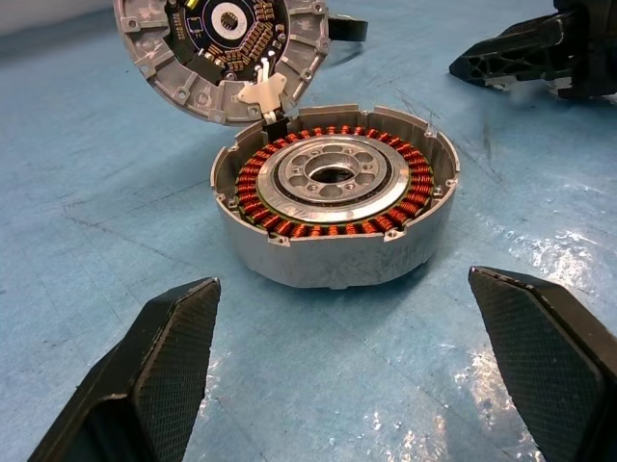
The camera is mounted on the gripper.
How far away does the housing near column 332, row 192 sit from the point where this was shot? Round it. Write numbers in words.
Fourteen centimetres.

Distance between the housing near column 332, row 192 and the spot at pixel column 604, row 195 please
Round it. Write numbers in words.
Thirteen centimetres.

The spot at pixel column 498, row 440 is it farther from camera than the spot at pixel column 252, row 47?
No.

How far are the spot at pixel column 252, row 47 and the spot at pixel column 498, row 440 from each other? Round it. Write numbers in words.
Eighteen centimetres.

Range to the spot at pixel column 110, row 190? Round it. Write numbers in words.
Twenty-one centimetres.

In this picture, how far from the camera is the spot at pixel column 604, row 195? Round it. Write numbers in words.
Seventeen centimetres.

